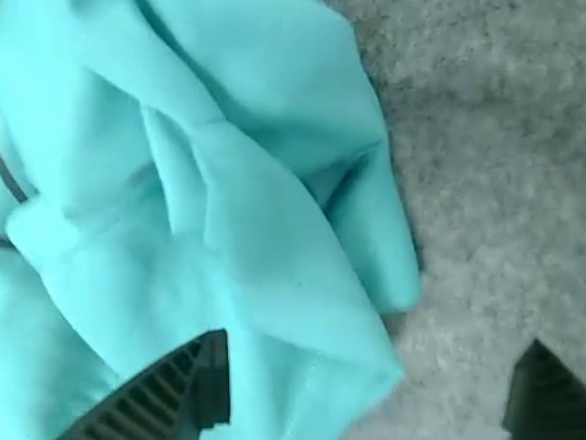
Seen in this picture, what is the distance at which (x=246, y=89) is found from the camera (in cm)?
13.7

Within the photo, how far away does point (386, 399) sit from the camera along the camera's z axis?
7.94 inches

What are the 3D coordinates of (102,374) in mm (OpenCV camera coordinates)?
(-55, 45, 171)

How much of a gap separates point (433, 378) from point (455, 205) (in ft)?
0.189

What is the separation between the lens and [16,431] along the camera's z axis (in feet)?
0.534

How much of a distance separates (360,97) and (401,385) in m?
0.100

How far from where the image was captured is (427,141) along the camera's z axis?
0.185 metres

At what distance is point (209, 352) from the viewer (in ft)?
0.397

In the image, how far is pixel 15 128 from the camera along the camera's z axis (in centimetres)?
13.9

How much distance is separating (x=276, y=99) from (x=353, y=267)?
2.36 inches

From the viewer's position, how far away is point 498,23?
17.8 cm

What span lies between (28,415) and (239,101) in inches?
4.11

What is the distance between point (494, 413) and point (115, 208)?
0.140m

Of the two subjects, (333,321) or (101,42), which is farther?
(333,321)

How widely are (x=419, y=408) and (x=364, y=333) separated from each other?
5.5 centimetres

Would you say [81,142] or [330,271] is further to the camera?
[330,271]

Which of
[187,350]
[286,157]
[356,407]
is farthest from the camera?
[356,407]

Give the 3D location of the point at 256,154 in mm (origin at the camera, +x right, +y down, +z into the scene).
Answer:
(-8, -15, 142)

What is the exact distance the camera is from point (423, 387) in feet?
0.659

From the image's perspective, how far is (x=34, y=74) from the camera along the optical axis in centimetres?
13.2

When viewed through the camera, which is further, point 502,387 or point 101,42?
point 502,387

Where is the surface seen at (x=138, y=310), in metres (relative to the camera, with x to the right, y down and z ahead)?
(-0.041, 0.024, 0.158)

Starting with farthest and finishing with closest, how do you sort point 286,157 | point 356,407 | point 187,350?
point 356,407
point 286,157
point 187,350
